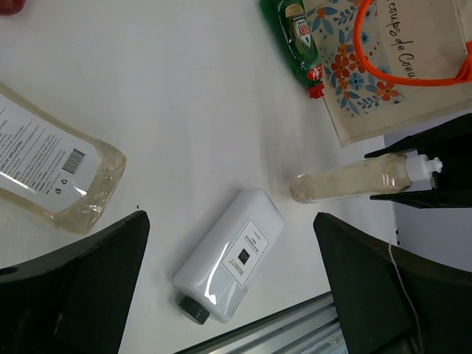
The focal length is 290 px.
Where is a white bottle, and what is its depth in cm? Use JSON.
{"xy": [214, 279], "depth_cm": 32.2}
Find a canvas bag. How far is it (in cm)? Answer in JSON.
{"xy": [397, 58], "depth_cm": 48.3}
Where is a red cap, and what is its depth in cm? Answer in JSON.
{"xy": [315, 91], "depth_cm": 54.4}
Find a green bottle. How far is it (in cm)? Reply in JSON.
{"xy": [285, 18], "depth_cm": 48.6}
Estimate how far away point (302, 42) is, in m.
0.505
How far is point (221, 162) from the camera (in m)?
0.407
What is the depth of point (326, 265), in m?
0.134
